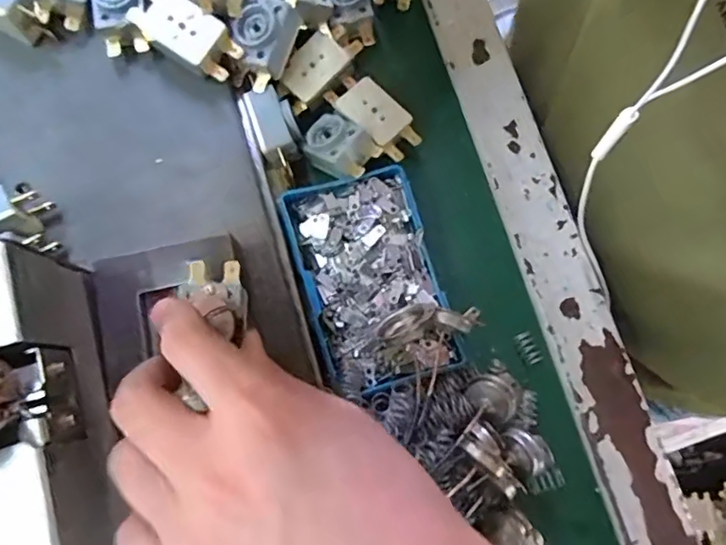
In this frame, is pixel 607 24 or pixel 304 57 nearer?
pixel 607 24

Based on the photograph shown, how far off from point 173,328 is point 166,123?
0.148 metres

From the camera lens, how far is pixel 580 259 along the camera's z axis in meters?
0.323

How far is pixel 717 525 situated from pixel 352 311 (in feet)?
2.401

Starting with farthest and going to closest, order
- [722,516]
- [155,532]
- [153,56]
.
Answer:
[722,516]
[153,56]
[155,532]

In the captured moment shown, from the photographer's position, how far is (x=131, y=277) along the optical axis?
267mm

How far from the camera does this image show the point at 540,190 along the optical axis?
331 millimetres

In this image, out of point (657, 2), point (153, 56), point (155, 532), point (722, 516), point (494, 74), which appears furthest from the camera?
point (722, 516)

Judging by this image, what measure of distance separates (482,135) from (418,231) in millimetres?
81

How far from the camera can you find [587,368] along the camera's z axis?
311 millimetres

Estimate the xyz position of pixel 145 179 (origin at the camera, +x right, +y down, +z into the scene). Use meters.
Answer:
(-0.115, -0.049, 0.299)

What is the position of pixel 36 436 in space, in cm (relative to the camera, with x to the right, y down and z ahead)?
(-11.5, 5.8, 19.8)

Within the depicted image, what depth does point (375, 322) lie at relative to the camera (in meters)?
0.297

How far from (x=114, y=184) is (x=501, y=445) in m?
0.241

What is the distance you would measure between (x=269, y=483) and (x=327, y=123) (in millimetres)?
208

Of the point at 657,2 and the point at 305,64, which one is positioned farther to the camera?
the point at 305,64

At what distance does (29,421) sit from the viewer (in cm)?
19.9

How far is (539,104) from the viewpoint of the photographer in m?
0.351

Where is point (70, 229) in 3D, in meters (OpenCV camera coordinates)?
(-0.152, -0.022, 0.293)

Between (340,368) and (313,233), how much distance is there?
2.89 inches

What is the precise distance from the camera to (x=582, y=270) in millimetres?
322

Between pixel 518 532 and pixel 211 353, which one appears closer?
pixel 211 353

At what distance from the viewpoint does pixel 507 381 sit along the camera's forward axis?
28.6 cm
